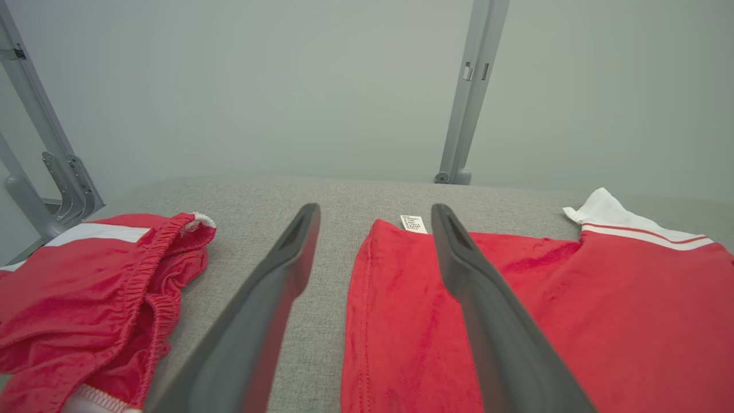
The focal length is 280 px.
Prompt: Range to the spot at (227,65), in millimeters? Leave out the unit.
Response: 591

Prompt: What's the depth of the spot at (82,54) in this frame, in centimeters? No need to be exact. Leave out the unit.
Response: 57

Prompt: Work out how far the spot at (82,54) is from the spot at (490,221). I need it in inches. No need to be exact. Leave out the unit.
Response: 34

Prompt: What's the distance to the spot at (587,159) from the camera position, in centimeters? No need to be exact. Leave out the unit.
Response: 71

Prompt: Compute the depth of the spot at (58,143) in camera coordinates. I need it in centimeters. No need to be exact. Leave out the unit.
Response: 68

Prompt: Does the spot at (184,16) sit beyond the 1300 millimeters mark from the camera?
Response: no

